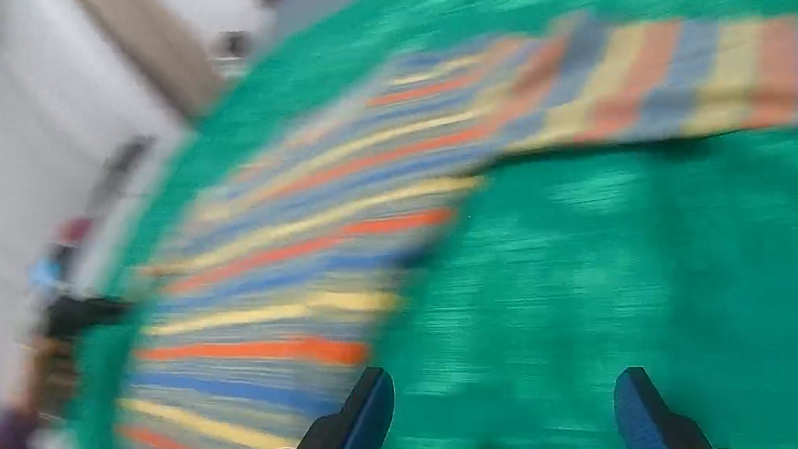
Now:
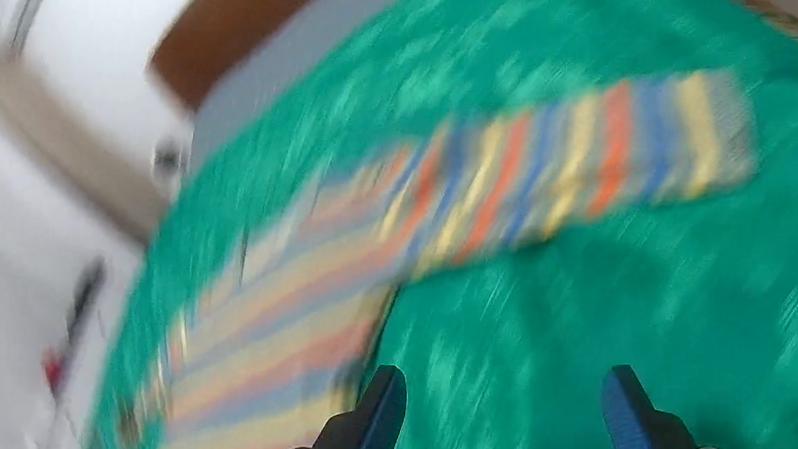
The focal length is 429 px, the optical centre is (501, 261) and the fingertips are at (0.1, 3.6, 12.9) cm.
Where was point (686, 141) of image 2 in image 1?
out of view
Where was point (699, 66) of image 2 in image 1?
out of view
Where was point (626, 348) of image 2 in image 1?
[778, 275]
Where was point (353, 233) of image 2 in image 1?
[439, 108]
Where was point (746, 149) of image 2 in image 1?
out of view
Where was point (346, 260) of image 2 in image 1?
[426, 132]
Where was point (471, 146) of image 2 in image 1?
[600, 43]
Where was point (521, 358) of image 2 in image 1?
[642, 262]
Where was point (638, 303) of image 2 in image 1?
out of view
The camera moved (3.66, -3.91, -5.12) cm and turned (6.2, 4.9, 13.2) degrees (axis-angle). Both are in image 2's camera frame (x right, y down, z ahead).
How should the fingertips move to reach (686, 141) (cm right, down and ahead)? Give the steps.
Same point in image 1: out of view, so can't triangulate
Depth by eye ~ 22.5 cm
Right of the camera ~ 10.7 cm
Down from the camera ~ -6.9 cm
From the fingertips = (right, down, depth) - fingertips = (10.7, -6.9, 22.5) - (0.1, 3.6, 12.9) = (10.6, -10.5, 9.6) cm
Between the fingers? no
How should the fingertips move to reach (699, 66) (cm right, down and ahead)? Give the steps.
Same point in image 1: out of view, so can't triangulate
Depth by eye ~ 25.7 cm
Right of the camera ~ 14.0 cm
Down from the camera ~ -13.8 cm
From the fingertips = (right, down, depth) - fingertips = (14.0, -13.8, 25.7) - (0.1, 3.6, 12.9) = (13.9, -17.4, 12.8) cm
Between the fingers? no
